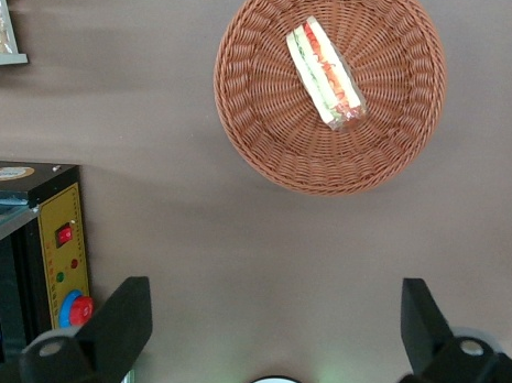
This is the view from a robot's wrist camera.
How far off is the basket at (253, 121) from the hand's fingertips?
44.0 centimeters
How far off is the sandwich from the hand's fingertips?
35.8 centimeters
